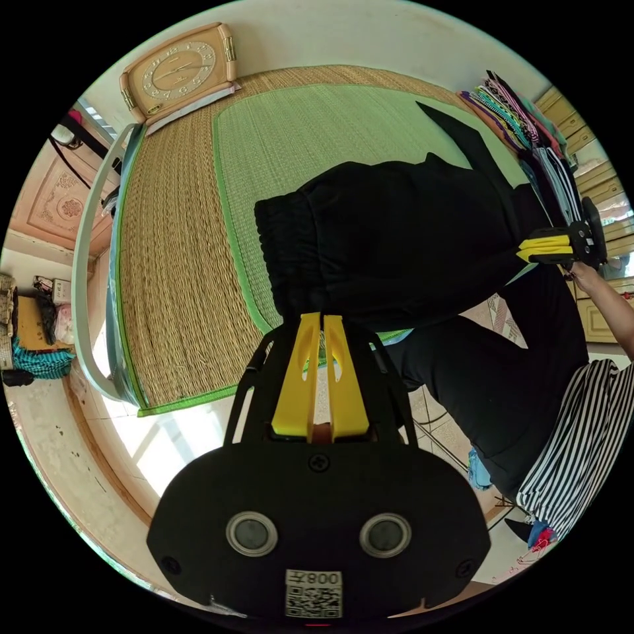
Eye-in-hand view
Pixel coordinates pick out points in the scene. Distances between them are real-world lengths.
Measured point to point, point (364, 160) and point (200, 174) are 14.1 inches apart.
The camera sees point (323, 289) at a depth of 9.6 inches.
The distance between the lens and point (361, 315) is 10.0 inches.
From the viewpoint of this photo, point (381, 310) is 10.2 inches away.
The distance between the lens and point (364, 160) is 11.6 inches.
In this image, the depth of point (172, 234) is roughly 10.7 inches.
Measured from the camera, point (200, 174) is 10.9 inches away.
